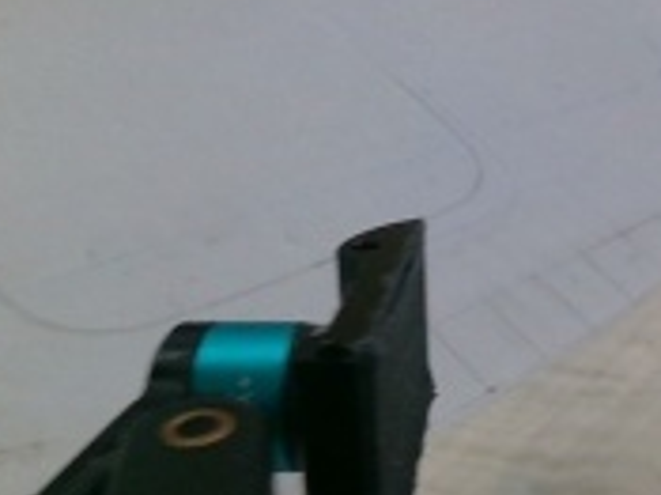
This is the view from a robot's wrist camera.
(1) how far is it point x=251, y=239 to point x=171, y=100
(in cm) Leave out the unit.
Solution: 6.7
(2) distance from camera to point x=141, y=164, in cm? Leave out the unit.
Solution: 24.6
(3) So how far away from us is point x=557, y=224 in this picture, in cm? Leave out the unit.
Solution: 24.7
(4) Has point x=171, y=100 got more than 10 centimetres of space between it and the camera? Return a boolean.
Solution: True
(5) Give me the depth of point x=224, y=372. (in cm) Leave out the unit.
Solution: 8.2
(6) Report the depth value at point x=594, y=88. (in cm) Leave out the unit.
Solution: 31.2
